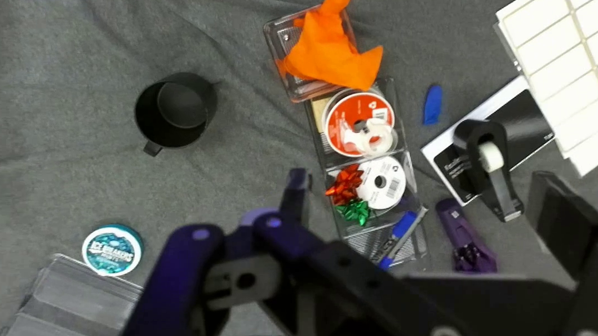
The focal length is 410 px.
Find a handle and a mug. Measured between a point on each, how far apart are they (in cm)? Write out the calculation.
Handle: pixel (151, 148), depth ≈ 49.3 cm
Mug: pixel (176, 103), depth ≈ 53.7 cm
Offset in the image plane ≈ 5.9 cm
Depth offset = 53.7 - 49.3 = 4.4 cm
Total distance = sqrt(offset in the image plane^2 + depth offset^2) = sqrt(5.9^2 + 4.4^2) = 7.4 cm
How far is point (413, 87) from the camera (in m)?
0.60
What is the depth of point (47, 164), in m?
0.56
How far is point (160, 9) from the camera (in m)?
0.53
